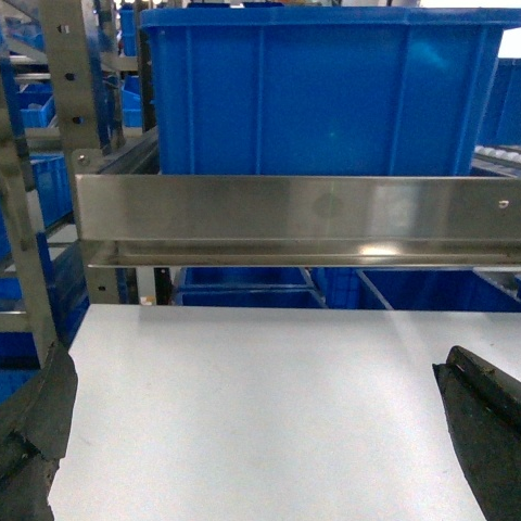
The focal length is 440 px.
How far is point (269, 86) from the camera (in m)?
0.424
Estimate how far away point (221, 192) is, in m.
0.451
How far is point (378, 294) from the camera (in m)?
1.097
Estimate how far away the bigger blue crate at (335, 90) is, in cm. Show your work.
Physical span ≈ 33.1 cm
Endpoints: (154, 90), (488, 91)
Apparent span = sqrt((488 - 154)^2 + (91 - 90)^2) = 334 px
Depth = focal length * physical span / apparent span = 440 * 33.1 / 334 = 43.6 cm
